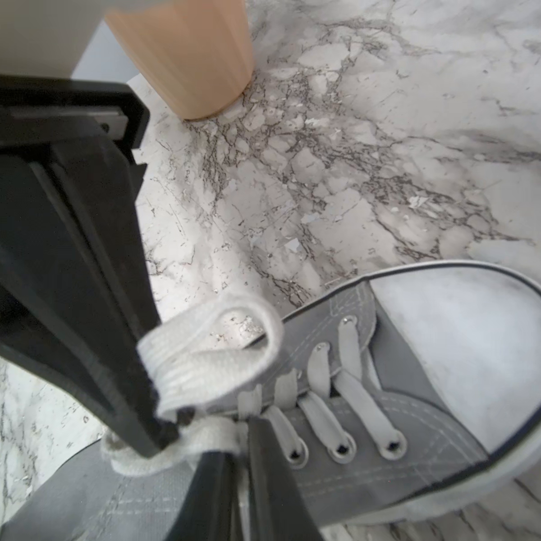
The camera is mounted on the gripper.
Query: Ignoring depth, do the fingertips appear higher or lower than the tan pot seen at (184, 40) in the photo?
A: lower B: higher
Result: A
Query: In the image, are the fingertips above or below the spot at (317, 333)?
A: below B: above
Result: A
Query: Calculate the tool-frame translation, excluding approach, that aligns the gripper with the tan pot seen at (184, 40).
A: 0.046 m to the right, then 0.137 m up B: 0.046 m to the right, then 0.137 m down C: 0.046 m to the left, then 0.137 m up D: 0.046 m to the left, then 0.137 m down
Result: C
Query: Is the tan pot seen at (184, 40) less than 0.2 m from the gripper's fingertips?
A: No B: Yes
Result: A
